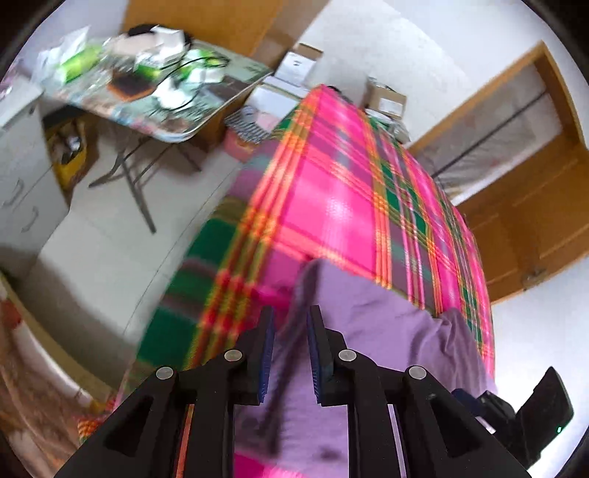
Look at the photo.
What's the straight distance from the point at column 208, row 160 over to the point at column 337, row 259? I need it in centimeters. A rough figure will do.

About 107 cm.

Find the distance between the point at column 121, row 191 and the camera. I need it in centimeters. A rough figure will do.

75 cm from the camera.

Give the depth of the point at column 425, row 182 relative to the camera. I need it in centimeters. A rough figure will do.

Depth: 51 cm.

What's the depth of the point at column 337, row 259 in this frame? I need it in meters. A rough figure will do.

It's about 0.21 m away.

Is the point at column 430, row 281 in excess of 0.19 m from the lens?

yes

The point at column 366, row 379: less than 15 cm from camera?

yes

